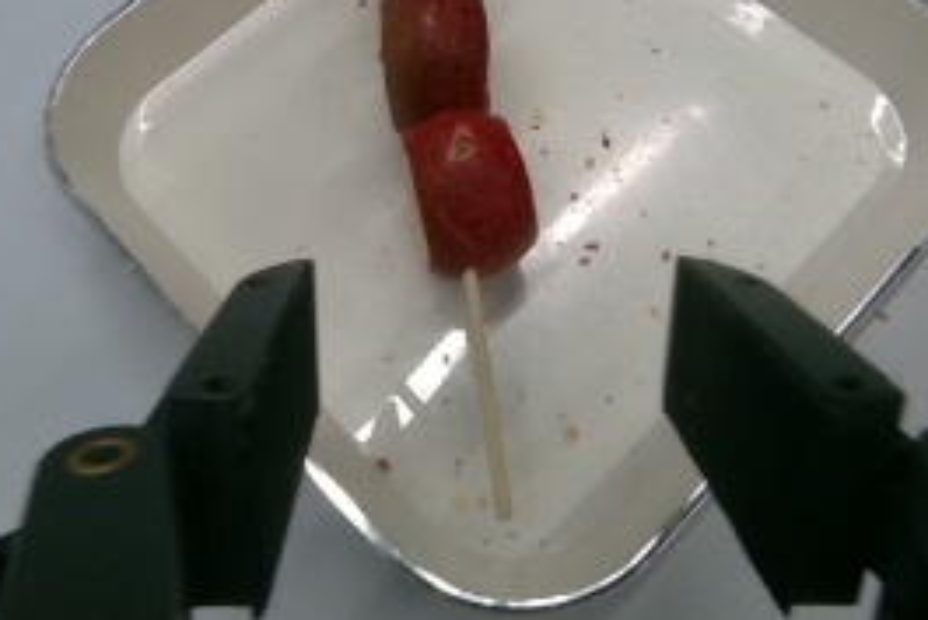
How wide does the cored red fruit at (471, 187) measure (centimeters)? 2.0 cm.
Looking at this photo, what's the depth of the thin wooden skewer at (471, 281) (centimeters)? 14.2 cm.
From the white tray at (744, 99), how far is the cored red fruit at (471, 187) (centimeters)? 7.2 cm.
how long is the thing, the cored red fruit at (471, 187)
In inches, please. 1.2 in.
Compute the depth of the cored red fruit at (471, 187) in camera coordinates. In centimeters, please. 13.5 cm.
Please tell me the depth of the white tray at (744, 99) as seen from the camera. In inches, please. 6.5 in.
